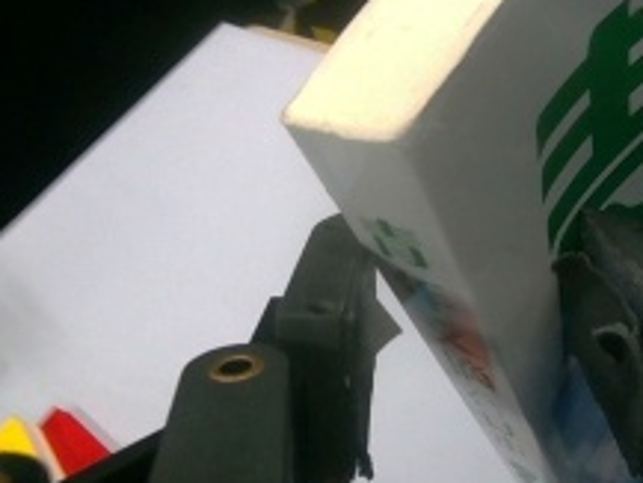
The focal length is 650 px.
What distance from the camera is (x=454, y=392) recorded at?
32.1 cm

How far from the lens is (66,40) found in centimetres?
117.8

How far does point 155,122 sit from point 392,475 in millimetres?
361

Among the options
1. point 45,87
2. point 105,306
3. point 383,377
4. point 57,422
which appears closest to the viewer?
point 383,377

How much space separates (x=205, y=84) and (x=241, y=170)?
118 millimetres

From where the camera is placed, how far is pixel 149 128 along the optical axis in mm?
549

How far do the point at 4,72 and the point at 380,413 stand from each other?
3.315ft

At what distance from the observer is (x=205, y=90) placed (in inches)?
21.64

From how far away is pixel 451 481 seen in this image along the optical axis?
0.299 m

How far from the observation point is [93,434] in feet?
1.283

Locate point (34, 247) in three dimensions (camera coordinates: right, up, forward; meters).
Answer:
(-0.214, -0.004, 0.523)

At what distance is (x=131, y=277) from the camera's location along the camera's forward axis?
461 millimetres

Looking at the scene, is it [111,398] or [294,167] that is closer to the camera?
[111,398]

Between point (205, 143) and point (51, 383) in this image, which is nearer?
point (51, 383)

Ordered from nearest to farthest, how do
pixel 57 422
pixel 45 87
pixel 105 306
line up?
pixel 57 422, pixel 105 306, pixel 45 87

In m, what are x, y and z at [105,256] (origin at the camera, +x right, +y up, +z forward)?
(-0.151, -0.010, 0.485)

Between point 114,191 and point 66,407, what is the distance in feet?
0.568

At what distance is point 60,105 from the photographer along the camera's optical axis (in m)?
1.203

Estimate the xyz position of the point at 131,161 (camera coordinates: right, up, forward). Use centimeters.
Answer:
(-14.7, 6.4, 53.5)

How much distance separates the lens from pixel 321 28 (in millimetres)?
1634

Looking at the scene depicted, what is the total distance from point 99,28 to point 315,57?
2.772 ft

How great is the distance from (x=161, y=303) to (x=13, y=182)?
2.793 feet
